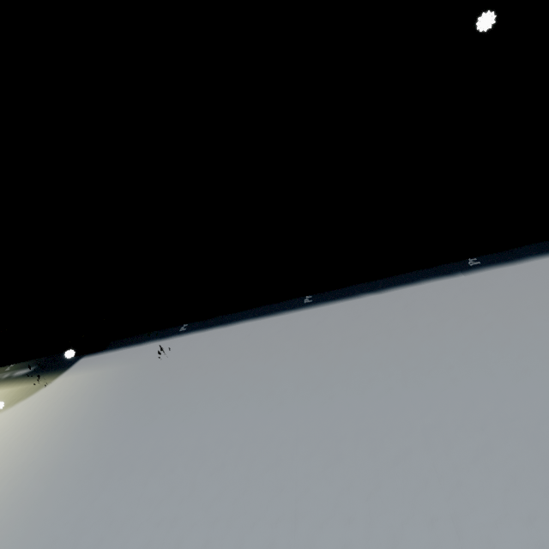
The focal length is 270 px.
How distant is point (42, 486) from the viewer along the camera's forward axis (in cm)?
365

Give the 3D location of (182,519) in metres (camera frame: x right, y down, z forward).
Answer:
(-0.92, 2.45, 2.74)

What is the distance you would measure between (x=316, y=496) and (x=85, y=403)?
424 centimetres

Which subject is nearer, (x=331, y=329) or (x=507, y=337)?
(x=507, y=337)

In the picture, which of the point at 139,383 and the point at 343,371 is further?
the point at 139,383

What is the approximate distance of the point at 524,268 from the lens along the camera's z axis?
3.70 m

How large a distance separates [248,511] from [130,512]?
55.2 inches

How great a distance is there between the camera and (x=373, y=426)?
279 cm

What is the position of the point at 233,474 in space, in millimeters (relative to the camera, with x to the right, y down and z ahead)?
(-431, 2119, 2904)

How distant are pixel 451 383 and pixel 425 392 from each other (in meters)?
0.29

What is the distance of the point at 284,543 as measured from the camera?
2316 millimetres

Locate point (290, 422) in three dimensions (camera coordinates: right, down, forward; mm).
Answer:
(182, 1694, 3143)

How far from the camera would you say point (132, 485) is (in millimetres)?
3201

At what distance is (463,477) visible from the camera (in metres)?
2.25

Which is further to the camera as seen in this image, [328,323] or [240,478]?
[328,323]

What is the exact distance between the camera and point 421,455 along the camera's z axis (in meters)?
2.47

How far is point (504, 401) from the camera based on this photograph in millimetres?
2574

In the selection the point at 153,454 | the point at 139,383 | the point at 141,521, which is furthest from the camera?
the point at 139,383

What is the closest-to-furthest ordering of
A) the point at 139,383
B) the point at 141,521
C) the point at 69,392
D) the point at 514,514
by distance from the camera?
1. the point at 514,514
2. the point at 141,521
3. the point at 139,383
4. the point at 69,392

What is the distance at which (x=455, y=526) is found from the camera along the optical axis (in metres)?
2.06

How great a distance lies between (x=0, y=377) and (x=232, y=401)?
22.1ft

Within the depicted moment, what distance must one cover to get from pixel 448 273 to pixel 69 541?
18.9 feet

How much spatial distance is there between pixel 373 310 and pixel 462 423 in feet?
5.70
